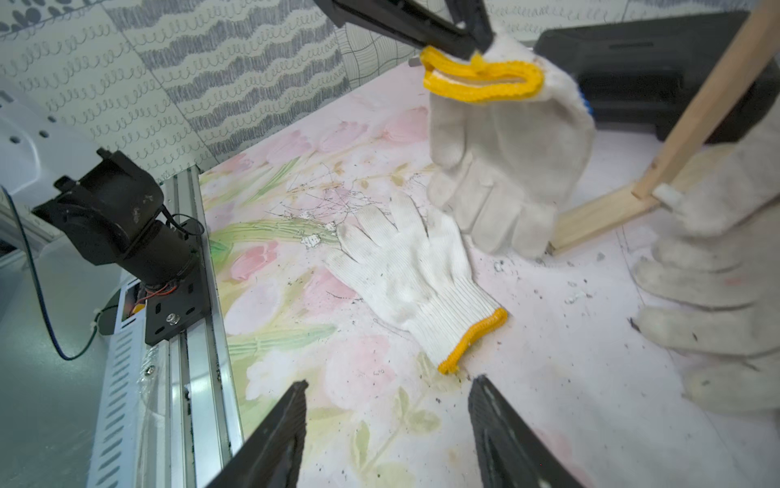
The side offset from the fingertips to the plain white knitted glove @ (405, 270) works out to 1.8 centimeters to the right.
In the gripper's forward direction, the gap from the tips to the plain white knitted glove @ (405, 270) measures 17.6 centimeters.
